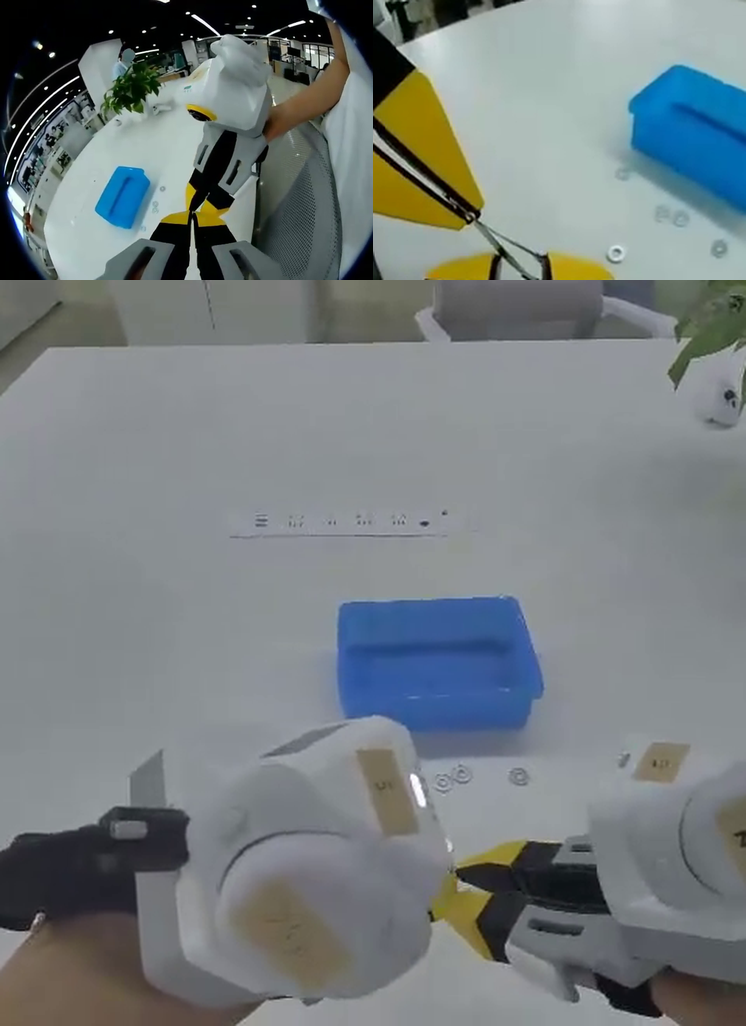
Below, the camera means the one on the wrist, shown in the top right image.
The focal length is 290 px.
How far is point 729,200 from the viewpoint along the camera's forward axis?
0.760 ft

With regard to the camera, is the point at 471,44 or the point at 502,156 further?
the point at 471,44

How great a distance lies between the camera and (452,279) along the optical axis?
78 mm

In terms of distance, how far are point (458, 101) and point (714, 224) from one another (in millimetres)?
354

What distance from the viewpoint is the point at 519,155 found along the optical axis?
0.988 feet

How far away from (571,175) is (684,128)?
0.15 meters

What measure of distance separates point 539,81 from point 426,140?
348 millimetres

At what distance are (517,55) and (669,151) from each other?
330mm

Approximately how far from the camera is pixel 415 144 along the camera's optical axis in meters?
0.07

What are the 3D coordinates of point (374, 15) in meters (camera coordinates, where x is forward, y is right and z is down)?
(0.069, -0.056, -0.038)

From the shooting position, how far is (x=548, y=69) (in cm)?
43.9

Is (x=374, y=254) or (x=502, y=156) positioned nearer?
(x=374, y=254)

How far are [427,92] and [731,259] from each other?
0.25 m

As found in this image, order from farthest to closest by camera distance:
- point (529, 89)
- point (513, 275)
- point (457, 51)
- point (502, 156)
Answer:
point (457, 51) > point (529, 89) > point (502, 156) > point (513, 275)

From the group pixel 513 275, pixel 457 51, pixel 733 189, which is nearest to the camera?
pixel 513 275

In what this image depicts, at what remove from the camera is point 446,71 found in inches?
18.26

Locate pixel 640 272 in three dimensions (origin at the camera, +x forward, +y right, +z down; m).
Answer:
(0.199, 0.065, 0.102)

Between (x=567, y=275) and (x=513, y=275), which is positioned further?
(x=513, y=275)

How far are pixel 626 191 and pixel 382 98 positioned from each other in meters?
0.23

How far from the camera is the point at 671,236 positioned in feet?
0.72

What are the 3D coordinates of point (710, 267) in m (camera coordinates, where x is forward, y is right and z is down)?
(0.193, 0.125, 0.104)

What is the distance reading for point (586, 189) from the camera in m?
0.26

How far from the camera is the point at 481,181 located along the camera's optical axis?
276mm
